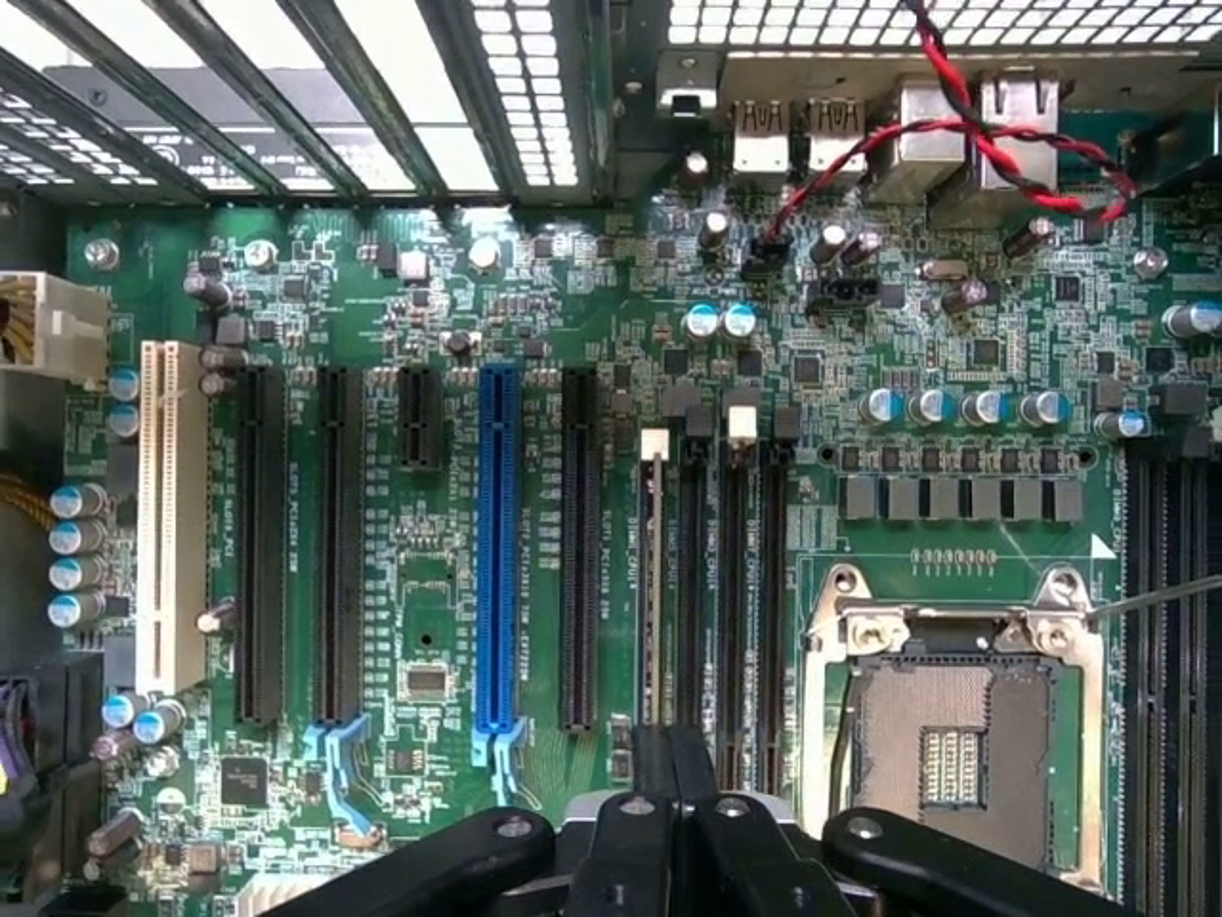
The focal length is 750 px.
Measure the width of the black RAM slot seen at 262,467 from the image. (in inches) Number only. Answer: 0.4
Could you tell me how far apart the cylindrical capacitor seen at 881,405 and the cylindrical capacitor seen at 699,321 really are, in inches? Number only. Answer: 1.9
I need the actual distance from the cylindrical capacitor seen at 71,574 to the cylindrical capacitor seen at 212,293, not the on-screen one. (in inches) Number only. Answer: 3.1
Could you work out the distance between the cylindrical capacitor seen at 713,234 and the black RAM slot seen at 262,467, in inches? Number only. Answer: 4.9
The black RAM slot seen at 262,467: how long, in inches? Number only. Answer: 3.5
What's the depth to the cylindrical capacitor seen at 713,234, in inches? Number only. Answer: 7.2
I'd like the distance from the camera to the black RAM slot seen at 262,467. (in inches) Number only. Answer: 7.3
